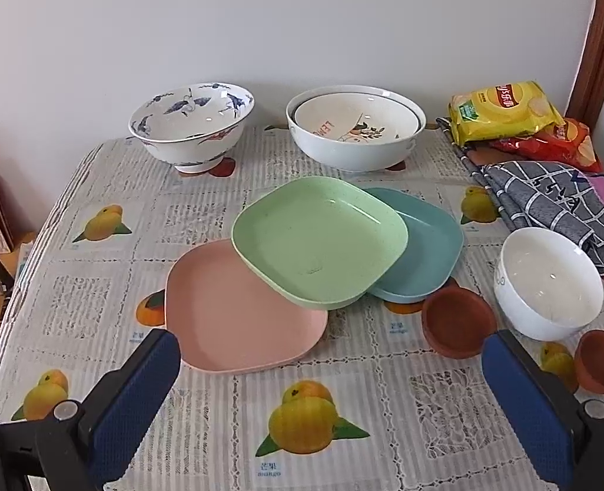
Prompt: Distance of the tablecloth at (315, 409) from the lens? Answer in centimeters. Answer in JSON.
Response: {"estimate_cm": 27}

Prompt: Point (468, 305) closer than point (181, 205)? Answer in JSON.
Response: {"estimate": true}

Prompt: Tell me the distance from the viewpoint to point (560, 417). Answer in centimeters. Answer in JSON.
Response: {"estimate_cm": 6}

Prompt: How far into the scene is point (527, 463), counting from the camera? Answer in centimeters. Answer in JSON.
Response: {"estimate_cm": 22}

Prompt: What's nearer the camera in this picture, point (111, 10) or point (307, 255)? Answer in JSON.
Response: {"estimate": "point (307, 255)"}

Prompt: How long would a straight line from point (307, 255) to the tablecloth at (315, 409) be? Answer in centimeters. Answer in JSON.
Response: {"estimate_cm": 14}

